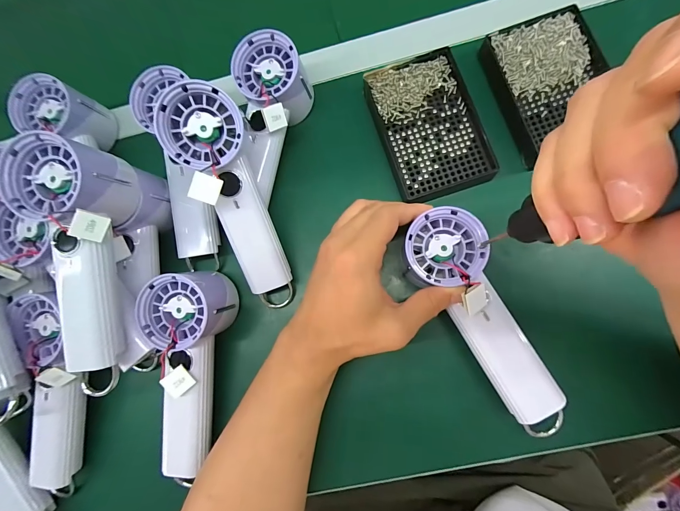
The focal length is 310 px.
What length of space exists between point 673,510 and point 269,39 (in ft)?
4.653

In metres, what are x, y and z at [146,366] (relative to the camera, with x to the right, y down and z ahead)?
(-0.194, 0.111, 0.310)

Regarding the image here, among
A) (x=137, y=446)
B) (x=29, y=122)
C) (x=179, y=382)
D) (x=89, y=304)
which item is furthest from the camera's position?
(x=137, y=446)

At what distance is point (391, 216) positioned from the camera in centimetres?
23.0

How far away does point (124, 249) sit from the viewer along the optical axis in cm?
27.0

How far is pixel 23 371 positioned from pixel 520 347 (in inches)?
16.00

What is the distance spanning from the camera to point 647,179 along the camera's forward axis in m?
0.094

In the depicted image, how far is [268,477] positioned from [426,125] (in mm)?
327

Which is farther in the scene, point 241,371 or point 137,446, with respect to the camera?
point 137,446

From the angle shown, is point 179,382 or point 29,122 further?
point 29,122

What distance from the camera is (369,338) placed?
22.2 cm

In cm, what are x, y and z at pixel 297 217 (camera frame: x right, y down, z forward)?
(-4.4, -3.9, 32.1)

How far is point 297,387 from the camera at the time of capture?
0.741 ft

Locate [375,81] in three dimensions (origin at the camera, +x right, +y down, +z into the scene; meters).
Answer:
(0.036, -0.174, 0.310)

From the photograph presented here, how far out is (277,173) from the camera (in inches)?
12.31

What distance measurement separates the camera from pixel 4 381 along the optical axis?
239mm

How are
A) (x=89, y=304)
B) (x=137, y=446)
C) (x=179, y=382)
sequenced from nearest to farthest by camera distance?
(x=89, y=304) → (x=179, y=382) → (x=137, y=446)

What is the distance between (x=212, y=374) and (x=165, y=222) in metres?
0.154

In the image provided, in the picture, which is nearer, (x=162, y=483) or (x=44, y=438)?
(x=44, y=438)

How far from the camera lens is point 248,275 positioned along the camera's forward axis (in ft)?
0.928

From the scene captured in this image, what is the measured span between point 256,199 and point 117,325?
0.494 ft

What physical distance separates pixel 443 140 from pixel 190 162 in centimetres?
22.7

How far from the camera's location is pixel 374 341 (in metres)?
0.223
